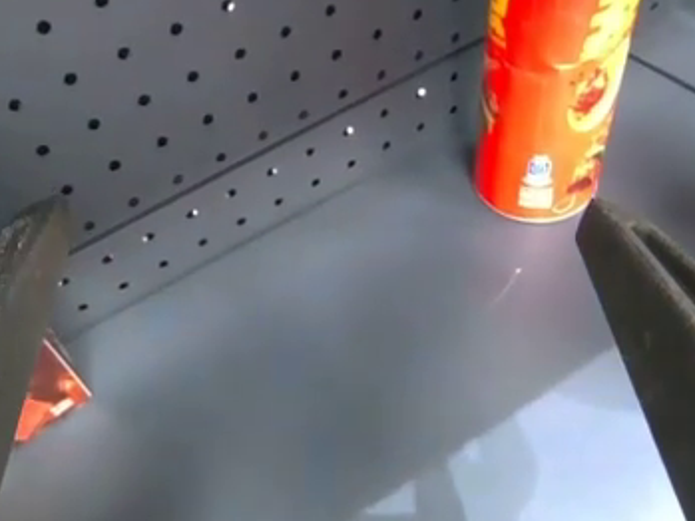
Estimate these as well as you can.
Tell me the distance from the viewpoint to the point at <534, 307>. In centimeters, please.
That's 33 cm.
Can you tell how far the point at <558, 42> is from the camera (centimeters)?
It's about 28 cm away.
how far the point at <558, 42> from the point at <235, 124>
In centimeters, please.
Best guess: 15 cm.
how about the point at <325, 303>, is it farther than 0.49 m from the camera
no
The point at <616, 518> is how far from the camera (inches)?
About 11 in.
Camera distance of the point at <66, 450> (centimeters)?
That's 30 cm.
